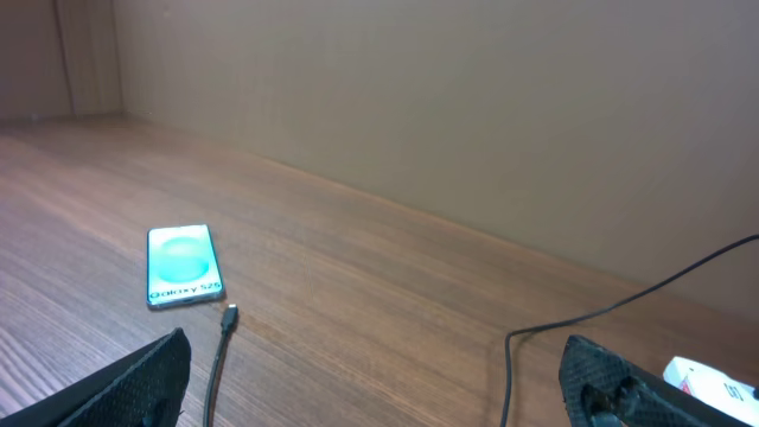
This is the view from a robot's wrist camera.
Estimate the distance between the camera and the phone. (Unit: cm) 38.7 cm.
What lateral offset separates the phone from the gripper's fingertips? (Unit: cm) Left 19.4 cm.
